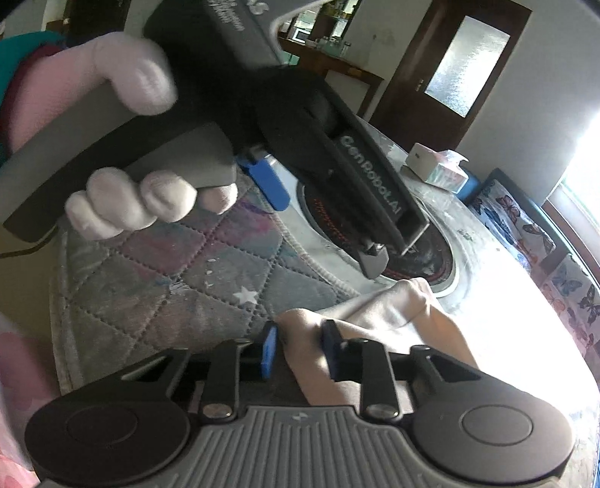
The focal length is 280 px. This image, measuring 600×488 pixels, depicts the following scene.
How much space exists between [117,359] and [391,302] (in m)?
0.19

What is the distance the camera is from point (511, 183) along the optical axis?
1.44m

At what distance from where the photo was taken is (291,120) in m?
0.10

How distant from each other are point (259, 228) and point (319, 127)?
0.518 feet

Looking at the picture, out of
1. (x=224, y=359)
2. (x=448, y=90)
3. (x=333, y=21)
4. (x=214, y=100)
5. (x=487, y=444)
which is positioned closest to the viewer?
(x=487, y=444)

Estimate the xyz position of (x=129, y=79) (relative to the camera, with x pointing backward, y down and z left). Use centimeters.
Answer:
(-7.4, -6.0, 6.0)

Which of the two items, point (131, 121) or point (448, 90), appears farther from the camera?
point (448, 90)

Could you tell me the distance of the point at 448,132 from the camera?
1.97 meters

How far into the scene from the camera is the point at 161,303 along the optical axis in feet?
0.52

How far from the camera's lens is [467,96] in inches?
75.99

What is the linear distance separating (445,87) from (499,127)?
2.731 ft

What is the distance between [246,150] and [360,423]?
0.12 meters

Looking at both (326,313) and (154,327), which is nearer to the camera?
(154,327)

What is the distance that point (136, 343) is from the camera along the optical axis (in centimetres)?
13.4

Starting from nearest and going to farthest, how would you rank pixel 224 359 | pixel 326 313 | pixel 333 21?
1. pixel 224 359
2. pixel 326 313
3. pixel 333 21

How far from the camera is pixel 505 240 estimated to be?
1.29m

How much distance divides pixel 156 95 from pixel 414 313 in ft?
0.72

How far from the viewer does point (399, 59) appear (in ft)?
6.53

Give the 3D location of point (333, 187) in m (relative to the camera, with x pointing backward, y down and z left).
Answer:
(-0.110, -0.023, -0.013)

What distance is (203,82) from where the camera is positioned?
93 millimetres

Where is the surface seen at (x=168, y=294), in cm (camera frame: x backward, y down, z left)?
(-16.5, 3.1, 8.4)

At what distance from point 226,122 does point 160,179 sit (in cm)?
3.8

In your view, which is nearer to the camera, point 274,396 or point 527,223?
point 274,396
